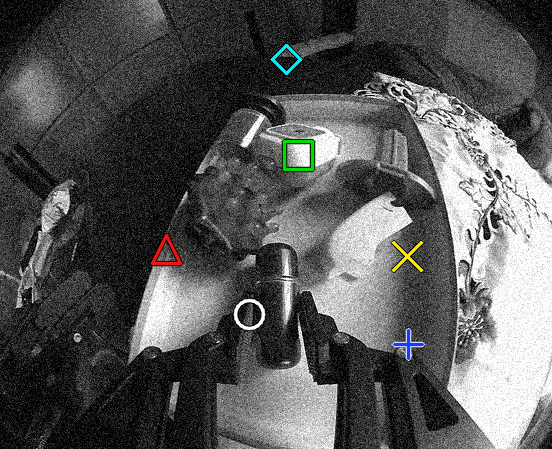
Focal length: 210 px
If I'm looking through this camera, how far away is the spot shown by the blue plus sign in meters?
0.103

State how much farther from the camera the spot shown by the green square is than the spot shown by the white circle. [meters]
0.024

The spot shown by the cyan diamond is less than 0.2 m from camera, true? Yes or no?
No.

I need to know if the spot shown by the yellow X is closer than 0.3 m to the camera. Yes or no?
Yes.

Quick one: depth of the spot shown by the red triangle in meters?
0.137

